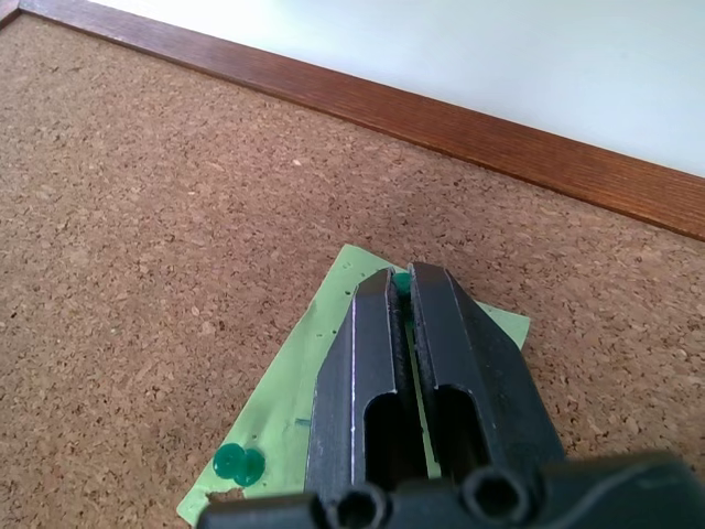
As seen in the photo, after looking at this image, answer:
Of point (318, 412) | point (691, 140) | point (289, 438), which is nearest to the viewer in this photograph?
point (318, 412)

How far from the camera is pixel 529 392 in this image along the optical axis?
63 mm

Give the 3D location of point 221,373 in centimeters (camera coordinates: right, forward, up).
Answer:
(-3.4, 11.7, -2.9)

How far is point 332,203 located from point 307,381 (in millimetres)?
58

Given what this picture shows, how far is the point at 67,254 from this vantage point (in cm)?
14.1

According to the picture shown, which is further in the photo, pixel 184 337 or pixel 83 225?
pixel 83 225

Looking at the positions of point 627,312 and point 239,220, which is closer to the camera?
point 627,312

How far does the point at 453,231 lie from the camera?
13.1cm

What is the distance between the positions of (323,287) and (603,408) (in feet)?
0.254

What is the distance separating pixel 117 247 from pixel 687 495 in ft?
0.488

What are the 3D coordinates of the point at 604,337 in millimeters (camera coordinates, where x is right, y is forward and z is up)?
(67, 112, -19)

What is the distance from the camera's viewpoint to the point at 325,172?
0.481 ft

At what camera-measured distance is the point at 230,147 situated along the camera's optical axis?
0.512ft

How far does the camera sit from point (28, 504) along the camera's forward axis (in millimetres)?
106

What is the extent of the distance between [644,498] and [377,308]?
0.166 feet

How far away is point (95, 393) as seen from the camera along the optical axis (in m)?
0.118

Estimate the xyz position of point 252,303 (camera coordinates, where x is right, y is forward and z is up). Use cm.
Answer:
(-2.8, 12.6, -1.1)

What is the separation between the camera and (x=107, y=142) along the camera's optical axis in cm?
16.4

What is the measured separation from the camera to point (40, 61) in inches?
7.71

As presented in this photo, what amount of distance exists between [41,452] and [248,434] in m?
0.056

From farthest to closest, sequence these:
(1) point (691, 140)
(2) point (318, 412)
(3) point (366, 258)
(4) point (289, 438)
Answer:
(1) point (691, 140) → (3) point (366, 258) → (4) point (289, 438) → (2) point (318, 412)

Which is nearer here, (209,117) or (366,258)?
(366,258)

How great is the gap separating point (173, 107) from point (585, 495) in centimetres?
17.7
